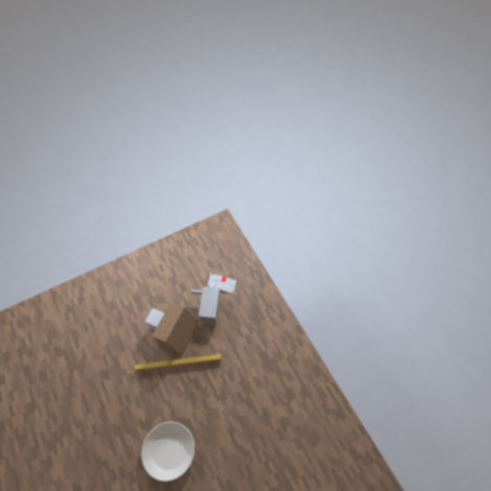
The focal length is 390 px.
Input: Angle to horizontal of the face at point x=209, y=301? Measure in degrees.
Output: 0
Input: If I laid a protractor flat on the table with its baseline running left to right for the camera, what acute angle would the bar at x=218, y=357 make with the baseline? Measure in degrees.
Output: 7
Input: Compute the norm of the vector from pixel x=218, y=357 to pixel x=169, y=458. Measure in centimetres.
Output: 26
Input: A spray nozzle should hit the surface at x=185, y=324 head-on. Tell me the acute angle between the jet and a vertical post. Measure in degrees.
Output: 70
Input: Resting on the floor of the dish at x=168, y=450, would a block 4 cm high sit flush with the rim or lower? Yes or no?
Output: no
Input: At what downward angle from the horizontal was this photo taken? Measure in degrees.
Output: 62
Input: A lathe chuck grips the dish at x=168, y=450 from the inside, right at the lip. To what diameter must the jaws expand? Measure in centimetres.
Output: 12
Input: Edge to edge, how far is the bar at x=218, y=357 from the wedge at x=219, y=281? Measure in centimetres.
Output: 19
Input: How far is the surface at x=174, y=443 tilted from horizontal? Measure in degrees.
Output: 0
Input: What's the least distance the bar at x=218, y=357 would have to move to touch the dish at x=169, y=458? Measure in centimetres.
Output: 14
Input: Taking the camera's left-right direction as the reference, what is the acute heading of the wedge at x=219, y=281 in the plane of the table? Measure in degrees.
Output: 11
